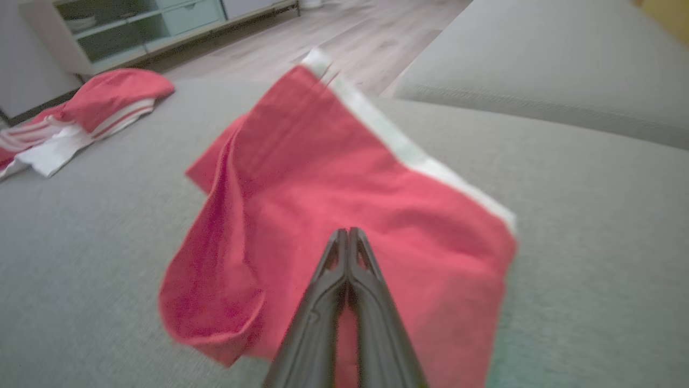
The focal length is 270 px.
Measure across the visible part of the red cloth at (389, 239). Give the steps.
Physical size ≈ 14.7 cm
Endpoints: (207, 198), (508, 266)
Size in pixels = √((508 − 207)² + (266 − 198)²) = 309 px
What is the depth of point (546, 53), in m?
0.454
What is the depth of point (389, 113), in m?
0.307
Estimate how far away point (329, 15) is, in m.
2.516
